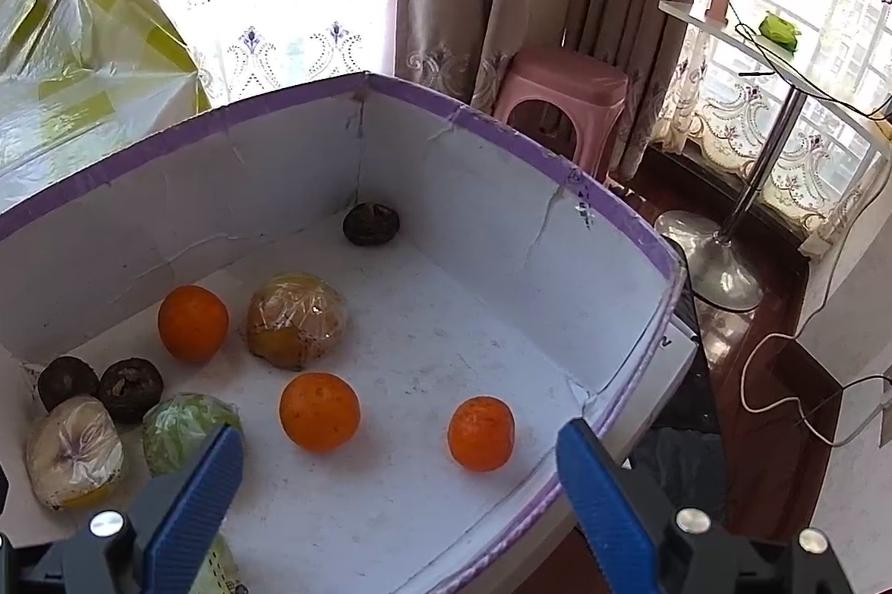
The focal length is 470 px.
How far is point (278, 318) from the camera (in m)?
0.257
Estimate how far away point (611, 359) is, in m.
0.243
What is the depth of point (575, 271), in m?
0.247
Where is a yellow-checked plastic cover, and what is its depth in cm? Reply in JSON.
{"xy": [38, 64], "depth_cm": 31.0}
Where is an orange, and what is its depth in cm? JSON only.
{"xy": [320, 410], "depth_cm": 21.8}
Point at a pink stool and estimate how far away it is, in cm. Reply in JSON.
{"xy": [586, 89], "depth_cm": 91.6}
